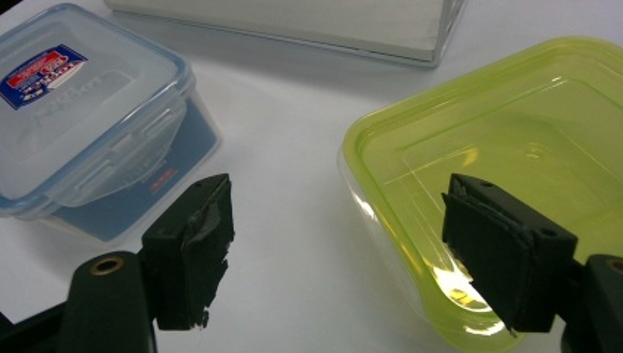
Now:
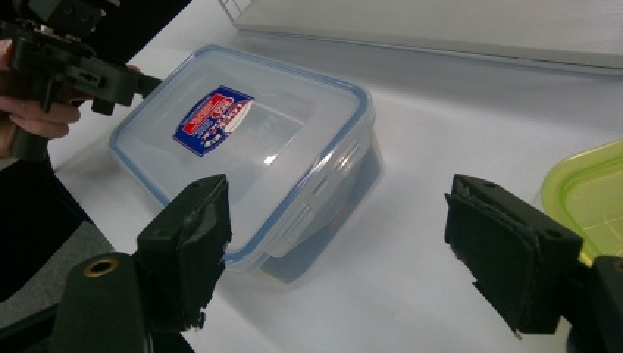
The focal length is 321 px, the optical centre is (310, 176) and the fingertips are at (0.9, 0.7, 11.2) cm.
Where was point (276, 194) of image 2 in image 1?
[77, 148]
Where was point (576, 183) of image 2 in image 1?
[371, 139]
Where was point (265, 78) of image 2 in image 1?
[104, 42]
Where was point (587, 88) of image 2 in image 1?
[405, 76]
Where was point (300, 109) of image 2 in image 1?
[125, 73]
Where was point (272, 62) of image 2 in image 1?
[114, 27]
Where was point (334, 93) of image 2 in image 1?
[159, 62]
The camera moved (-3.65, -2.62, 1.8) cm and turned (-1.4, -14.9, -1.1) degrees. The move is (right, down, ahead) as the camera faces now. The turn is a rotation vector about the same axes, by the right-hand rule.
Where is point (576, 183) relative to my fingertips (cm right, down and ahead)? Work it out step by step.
In image 1: (371, 139)
Lens distortion: small
Corrected for the turn = (371, 139) rotated by (1.4, 14.9, 1.1) degrees = (465, 129)
Disparity in x = 465 - 576 = -111 px
Pixels from centre = 465 - 310 = 155 px
Depth = (focal length × move right - pixels from centre × move ahead) / disparity = (321 × (-3.65) - 155 × 1.8) / (-111) = (-1171.65 - 279) / (-111) = -1450.65 / (-111) = 13.1 cm
Right of the camera = (x - centre x) × depth / focal length = (576 - 310) × 13.1 / 321 = 10.9 cm
Down from the camera = (y - centre y) × depth / focal length = (183 - 176) × 13.1 / 321 = 0.3 cm
Offset = (right, down, depth) - fingertips = (10.9, 0.3, 13.1) - (0.9, 0.7, 11.2) = (10.0, -0.4, 1.9) cm
Between the fingers? no
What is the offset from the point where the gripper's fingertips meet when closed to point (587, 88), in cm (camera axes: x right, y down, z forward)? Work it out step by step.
In image 1: (405, 76)
Lens distortion: small
Corrected for the turn = (405, 76) rotated by (1.4, 14.9, 1.1) degrees = (510, 57)
Disparity in x = 510 - 587 = -77 px
Pixels from centre = 510 - 310 = 200 px
Depth = (focal length × move right - pixels from centre × move ahead) / disparity = (321 × (-3.65) - 200 × 1.8) / (-77) = (-1171.65 - 360) / (-77) = -1531.65 / (-77) = 19.9 cm
Right of the camera = (x - centre x) × depth / focal length = (587 - 310) × 19.9 / 321 = 17.2 cm
Down from the camera = (y - centre y) × depth / focal length = (88 - 176) × 19.9 / 321 = -5.5 cm
Offset = (right, down, depth) - fingertips = (17.2, -5.5, 19.9) - (0.9, 0.7, 11.2) = (16.3, -6.2, 8.7) cm
Between the fingers? no
